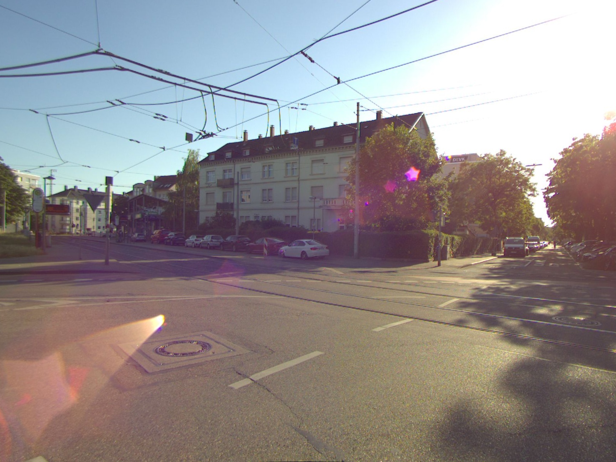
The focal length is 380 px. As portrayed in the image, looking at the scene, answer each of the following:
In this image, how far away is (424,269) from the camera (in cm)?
1825

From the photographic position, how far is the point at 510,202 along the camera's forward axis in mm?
57420

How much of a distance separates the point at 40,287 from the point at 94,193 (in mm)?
8048

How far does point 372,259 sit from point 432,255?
195 inches

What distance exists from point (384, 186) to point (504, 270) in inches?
453

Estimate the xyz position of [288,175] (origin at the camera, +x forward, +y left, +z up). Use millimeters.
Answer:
(54716, 2777, 7673)

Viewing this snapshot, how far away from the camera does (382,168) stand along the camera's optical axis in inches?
1236

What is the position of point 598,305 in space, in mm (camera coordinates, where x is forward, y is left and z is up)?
(8924, -6832, -1690)

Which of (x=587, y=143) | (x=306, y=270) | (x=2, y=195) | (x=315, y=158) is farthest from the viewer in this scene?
(x=2, y=195)

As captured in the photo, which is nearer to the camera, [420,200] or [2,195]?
[420,200]

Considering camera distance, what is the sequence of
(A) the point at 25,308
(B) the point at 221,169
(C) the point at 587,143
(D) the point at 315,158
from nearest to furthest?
(A) the point at 25,308
(C) the point at 587,143
(D) the point at 315,158
(B) the point at 221,169

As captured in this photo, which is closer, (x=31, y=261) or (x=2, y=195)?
(x=31, y=261)

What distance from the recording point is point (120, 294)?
9016mm

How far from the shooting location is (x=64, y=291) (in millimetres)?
8952

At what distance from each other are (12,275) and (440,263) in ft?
67.5

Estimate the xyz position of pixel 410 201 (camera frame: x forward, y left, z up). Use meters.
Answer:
(30.23, -8.19, 2.22)

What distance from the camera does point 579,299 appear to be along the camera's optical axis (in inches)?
384

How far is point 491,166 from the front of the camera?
189 ft

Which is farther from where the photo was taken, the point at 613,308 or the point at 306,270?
the point at 306,270

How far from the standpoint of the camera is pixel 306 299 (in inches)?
357

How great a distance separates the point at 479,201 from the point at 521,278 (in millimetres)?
48472

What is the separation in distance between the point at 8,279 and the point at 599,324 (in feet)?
49.9

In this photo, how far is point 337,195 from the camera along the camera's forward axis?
166 ft
